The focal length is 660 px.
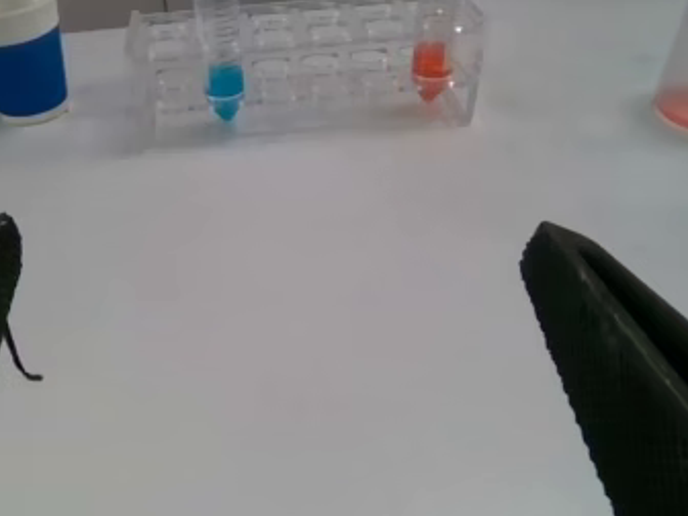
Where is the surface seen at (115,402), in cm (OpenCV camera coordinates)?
(-10.6, 6.7, 29.3)

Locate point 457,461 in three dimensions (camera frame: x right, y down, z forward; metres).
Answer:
(0.045, 0.084, 0.285)

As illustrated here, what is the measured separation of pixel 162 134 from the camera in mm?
472

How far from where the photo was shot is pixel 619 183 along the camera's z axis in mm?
442

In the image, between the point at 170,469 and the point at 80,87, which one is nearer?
the point at 170,469

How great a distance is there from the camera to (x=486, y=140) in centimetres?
47.8

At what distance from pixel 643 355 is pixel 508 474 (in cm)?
20.7

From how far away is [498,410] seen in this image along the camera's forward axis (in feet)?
1.002

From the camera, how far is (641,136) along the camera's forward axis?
48.5 centimetres

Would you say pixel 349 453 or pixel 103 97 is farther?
pixel 103 97

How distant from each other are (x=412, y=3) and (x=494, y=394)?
306 mm

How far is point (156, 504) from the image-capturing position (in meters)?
0.258

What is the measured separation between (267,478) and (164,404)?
0.060 meters

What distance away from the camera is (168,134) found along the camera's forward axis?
0.472 m

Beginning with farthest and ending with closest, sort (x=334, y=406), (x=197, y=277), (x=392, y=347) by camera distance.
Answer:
(x=197, y=277) → (x=392, y=347) → (x=334, y=406)

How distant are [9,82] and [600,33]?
491 millimetres

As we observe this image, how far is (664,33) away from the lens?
613mm

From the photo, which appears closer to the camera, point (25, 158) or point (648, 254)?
point (648, 254)

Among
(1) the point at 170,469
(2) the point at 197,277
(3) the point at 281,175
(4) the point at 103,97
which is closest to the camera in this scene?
(1) the point at 170,469

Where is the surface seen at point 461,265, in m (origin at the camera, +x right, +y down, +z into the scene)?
(0.061, 0.004, 0.378)

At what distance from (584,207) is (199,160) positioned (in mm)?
241

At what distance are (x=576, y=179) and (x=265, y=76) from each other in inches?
8.20

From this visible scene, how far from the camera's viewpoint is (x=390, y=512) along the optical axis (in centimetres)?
26.4
